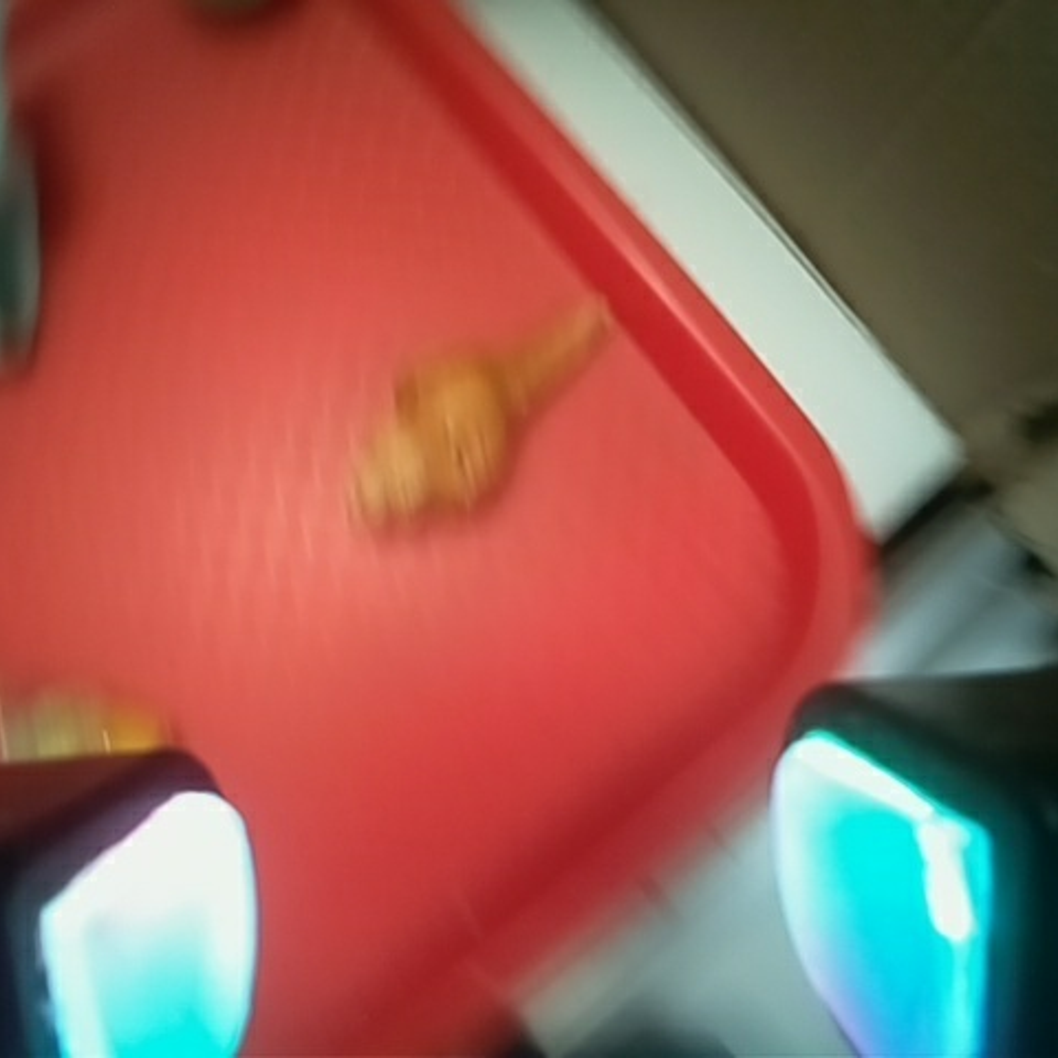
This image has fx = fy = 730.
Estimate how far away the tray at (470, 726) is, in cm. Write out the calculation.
True span ≈ 19.4 cm
Opposite edges: (78, 679), (614, 197)
Apparent span = √((614 − 78)² + (679 − 197)²) = 721 px
Depth = focal length × true span ÷ apparent span = 730 × 19.4 ÷ 721 = 19.6 cm
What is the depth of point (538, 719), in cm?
19.6
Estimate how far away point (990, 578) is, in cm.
21.1
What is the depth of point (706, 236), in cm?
21.7
